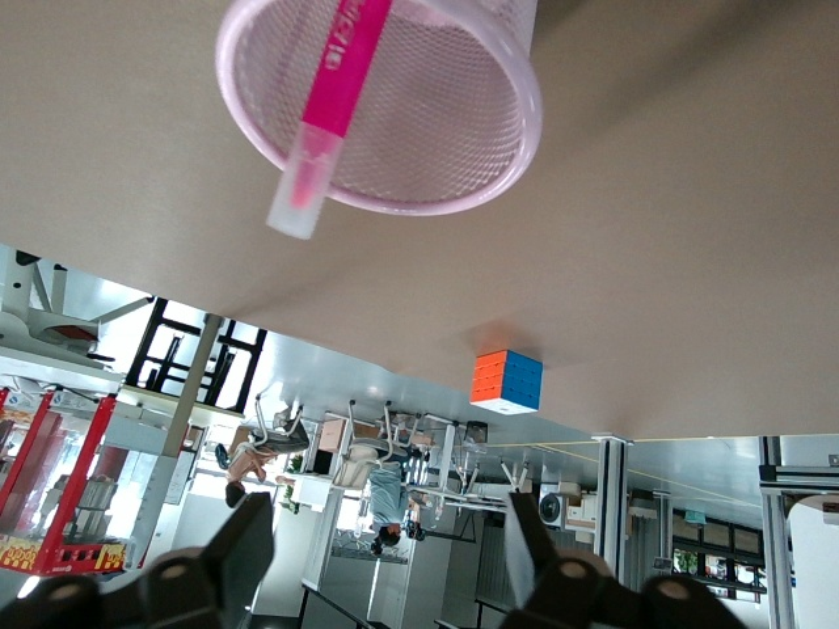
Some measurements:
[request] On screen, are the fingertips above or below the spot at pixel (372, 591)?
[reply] above
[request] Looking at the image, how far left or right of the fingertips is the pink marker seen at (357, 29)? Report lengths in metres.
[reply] 0.008 m left
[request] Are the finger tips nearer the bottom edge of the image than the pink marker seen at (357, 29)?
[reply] yes
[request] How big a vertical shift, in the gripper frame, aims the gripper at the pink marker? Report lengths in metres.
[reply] 0.145 m up
